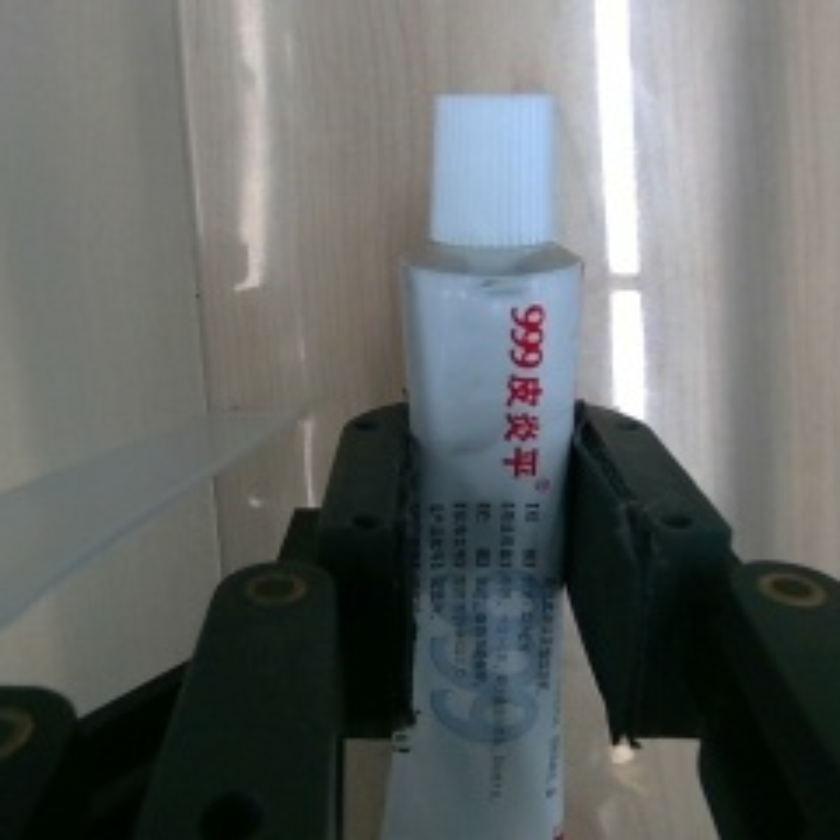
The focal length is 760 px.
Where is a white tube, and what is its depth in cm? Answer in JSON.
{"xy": [491, 281], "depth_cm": 8.5}
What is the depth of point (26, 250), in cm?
12.8
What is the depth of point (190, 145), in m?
0.125
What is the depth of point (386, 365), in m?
0.130
